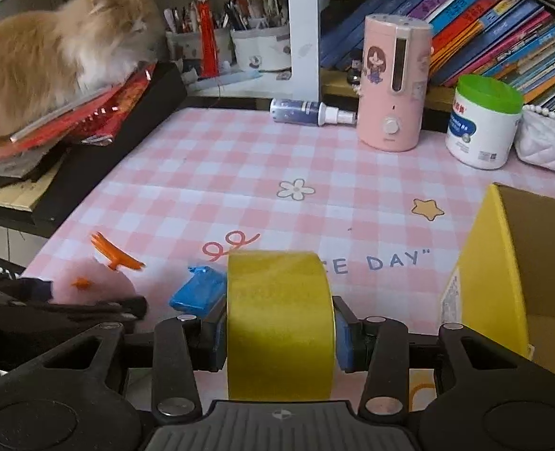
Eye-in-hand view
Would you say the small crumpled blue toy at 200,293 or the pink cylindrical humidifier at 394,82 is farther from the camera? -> pink cylindrical humidifier
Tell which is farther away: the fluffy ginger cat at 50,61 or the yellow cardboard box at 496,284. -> fluffy ginger cat
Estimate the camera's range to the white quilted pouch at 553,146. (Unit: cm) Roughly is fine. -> 36
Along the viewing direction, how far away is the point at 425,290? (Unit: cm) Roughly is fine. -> 27
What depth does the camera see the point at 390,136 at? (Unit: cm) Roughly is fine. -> 41
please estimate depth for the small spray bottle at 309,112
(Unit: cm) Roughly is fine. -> 47
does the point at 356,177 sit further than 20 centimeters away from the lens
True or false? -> true
